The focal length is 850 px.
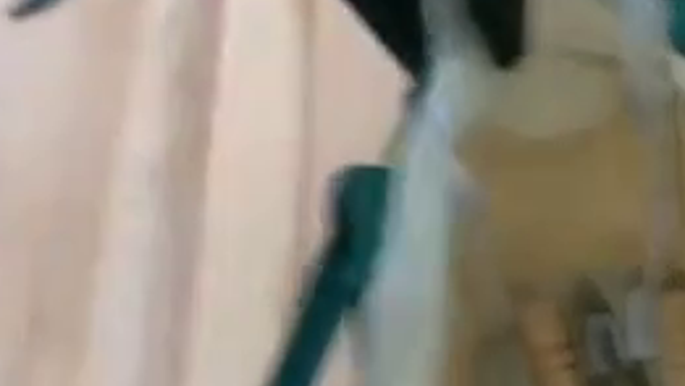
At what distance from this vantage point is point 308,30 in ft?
1.364

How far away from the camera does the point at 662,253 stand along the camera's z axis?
257 millimetres

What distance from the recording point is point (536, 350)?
0.273m

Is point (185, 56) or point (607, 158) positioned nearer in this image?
point (607, 158)

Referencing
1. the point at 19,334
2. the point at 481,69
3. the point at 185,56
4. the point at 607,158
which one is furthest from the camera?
the point at 185,56

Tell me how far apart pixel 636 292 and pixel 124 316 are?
205mm

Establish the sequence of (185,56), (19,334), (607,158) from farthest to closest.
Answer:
(185,56), (19,334), (607,158)

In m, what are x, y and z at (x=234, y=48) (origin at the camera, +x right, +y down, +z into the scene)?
(-0.048, -0.067, 0.425)

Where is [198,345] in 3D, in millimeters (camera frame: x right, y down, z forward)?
(-54, 60, 341)

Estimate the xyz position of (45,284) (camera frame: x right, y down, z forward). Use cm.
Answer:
(-12.2, 4.0, 38.4)

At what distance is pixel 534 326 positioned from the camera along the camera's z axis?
276 millimetres

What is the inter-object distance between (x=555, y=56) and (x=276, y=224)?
18.0 cm

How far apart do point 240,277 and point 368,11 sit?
0.171 metres

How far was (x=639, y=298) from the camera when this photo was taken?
10.69 inches

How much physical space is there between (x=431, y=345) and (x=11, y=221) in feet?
0.905

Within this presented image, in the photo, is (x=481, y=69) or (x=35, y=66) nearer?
(x=481, y=69)

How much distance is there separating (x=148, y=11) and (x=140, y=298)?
0.164 meters

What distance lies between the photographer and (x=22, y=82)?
46.1 centimetres

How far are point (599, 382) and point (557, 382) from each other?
14 millimetres

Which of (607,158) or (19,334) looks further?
(19,334)

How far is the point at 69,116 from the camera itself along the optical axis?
43.6 centimetres

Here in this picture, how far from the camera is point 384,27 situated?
0.206 m

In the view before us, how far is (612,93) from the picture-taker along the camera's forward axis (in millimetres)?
209
